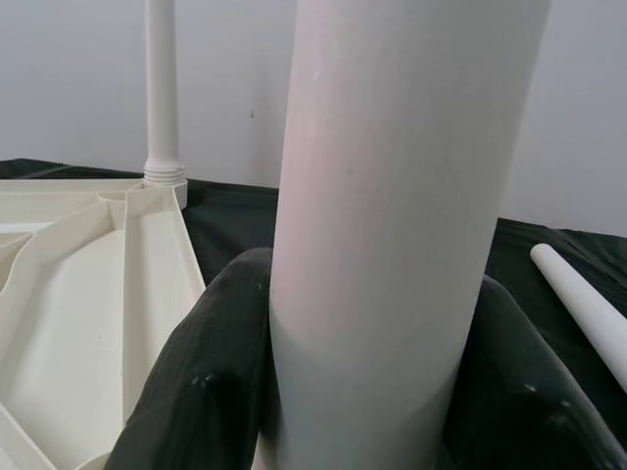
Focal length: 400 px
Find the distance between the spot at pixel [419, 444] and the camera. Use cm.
6.2 cm

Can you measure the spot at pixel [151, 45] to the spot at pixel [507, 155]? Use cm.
41.8 cm

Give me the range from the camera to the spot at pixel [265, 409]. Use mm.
66 mm

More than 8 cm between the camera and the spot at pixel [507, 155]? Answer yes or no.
No

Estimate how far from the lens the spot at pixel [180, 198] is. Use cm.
46.1 cm

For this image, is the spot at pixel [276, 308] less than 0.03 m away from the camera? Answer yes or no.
No

